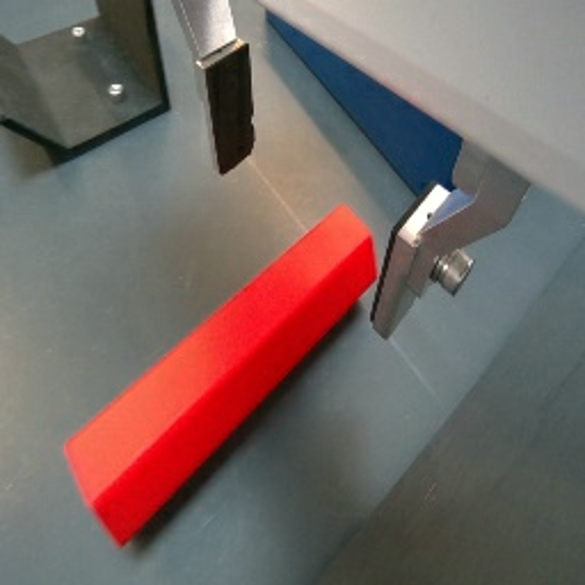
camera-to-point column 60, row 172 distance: 24.0 cm
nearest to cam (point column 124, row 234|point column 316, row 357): point column 316, row 357
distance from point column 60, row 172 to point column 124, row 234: 6.6 cm
